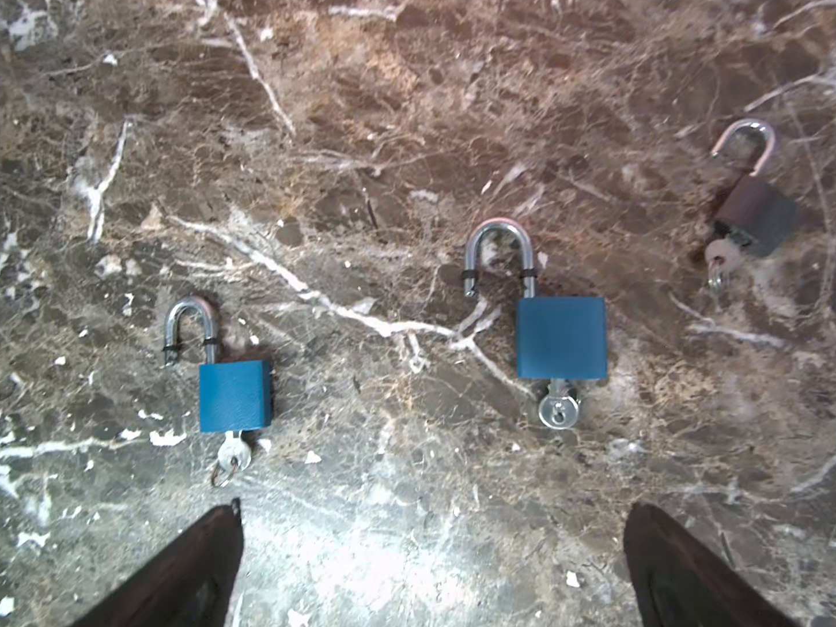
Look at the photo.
**If the small key at (721, 253) were removed, would the number of items to the left of the gripper, from the camera's view, go down?**
No

**If the small key at (721, 253) gets towed away from the middle of the image, which side goes first, left or right?**
Right

